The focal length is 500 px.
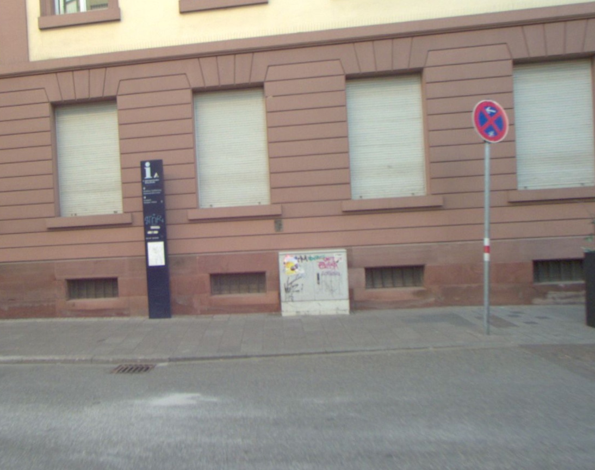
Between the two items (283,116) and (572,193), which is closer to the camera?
(283,116)

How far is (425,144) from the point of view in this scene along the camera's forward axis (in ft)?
29.7

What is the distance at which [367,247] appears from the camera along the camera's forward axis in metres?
8.89

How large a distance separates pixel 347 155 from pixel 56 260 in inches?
221

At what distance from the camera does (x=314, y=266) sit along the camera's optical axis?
27.8 ft

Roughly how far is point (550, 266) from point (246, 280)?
4962 millimetres

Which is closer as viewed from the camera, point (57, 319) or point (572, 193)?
point (57, 319)

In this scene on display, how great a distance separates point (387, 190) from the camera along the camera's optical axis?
9082 mm

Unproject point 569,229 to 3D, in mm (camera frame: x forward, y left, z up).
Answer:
(9042, -4250, 91)

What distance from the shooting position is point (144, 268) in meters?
8.57

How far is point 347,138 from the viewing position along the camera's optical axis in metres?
8.81

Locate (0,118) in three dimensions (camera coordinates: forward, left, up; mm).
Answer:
(8418, 5589, 2187)

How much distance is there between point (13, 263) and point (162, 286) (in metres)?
3.00

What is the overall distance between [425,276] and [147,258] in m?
4.77

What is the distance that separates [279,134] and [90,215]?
383 cm

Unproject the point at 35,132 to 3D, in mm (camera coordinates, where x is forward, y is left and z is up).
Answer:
(8517, 4940, 1926)

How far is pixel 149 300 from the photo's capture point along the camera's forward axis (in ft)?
27.6

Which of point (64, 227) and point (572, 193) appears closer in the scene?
point (64, 227)

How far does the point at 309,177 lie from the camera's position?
881 cm

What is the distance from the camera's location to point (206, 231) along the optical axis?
8.76 metres

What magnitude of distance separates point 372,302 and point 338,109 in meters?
3.35
